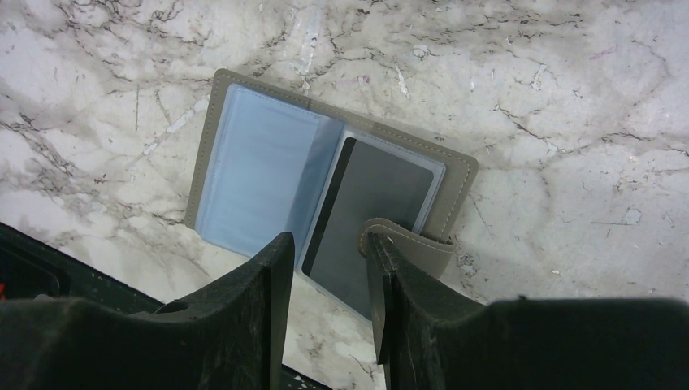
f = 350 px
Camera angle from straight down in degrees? 21°
